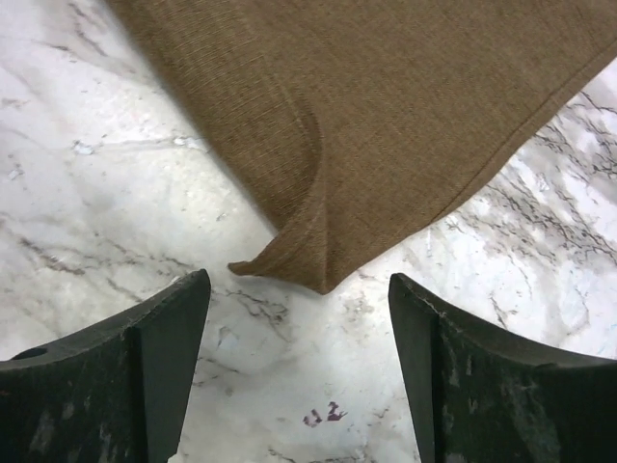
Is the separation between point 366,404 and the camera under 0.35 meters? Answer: yes
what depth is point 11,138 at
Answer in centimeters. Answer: ~17.1 centimeters
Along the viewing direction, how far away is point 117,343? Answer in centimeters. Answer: ~8.2 centimeters
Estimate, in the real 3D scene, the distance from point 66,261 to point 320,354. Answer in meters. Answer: ~0.128 meters
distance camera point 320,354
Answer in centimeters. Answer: ~19.2 centimeters
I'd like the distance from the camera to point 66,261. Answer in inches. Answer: ~6.7 inches
